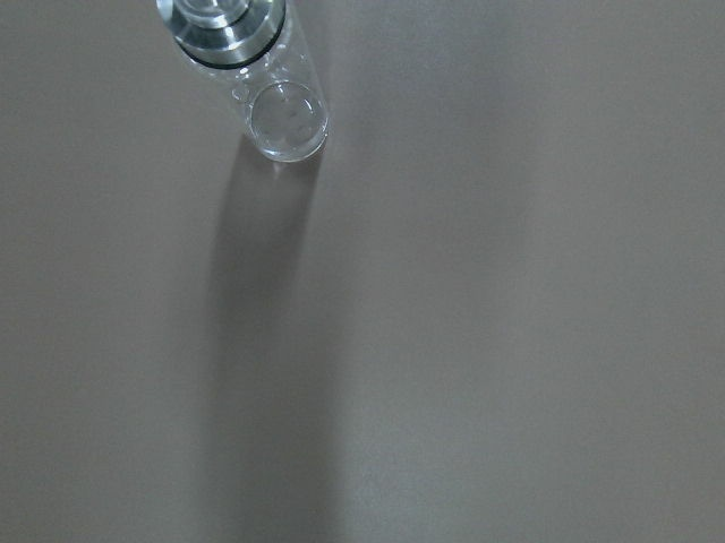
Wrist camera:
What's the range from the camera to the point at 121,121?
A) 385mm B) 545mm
A)
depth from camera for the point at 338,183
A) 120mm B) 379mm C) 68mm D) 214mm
B)
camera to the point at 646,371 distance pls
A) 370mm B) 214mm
A)
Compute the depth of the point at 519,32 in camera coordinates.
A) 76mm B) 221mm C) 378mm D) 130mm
C)
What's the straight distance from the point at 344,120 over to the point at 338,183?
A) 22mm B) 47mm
B)
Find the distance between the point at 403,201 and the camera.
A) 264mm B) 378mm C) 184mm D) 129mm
B)
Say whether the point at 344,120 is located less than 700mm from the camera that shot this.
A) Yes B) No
A)
